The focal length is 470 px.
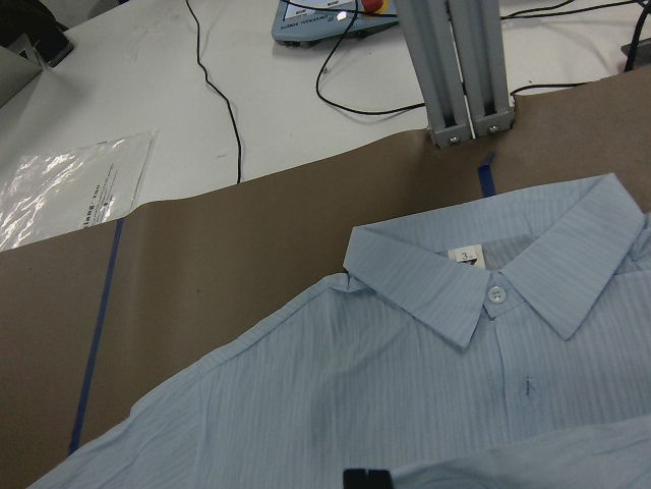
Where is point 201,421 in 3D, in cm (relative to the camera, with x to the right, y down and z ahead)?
(-10.3, 14.6, 38.6)

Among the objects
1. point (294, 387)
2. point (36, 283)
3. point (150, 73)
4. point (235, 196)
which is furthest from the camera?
point (150, 73)

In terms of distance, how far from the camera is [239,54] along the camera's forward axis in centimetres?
78.8

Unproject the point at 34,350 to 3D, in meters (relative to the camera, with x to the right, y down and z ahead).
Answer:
(-0.315, 0.116, 0.504)

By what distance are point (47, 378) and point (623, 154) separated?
0.561 metres

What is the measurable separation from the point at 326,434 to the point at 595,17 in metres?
0.545

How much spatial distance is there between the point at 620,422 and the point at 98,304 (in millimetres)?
472

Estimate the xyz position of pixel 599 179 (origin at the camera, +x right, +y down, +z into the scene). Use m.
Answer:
(0.199, -0.046, 0.343)

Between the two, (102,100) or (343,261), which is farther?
(102,100)

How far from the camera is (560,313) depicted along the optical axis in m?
0.317

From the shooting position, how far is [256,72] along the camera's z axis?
0.745 metres

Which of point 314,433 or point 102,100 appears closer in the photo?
point 314,433

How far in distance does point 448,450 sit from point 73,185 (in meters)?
0.739

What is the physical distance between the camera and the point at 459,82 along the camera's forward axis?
0.350 metres

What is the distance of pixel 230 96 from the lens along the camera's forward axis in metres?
0.745

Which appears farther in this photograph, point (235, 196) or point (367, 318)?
point (235, 196)

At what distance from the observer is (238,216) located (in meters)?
0.477

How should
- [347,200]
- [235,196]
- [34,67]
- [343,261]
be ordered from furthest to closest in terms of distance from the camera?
[34,67], [235,196], [347,200], [343,261]

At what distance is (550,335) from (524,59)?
1.240 feet

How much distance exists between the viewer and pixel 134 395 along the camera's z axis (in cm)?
42.7

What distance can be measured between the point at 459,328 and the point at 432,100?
0.175 m

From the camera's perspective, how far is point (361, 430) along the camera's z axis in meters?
0.336

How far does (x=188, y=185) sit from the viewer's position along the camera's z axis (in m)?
0.685
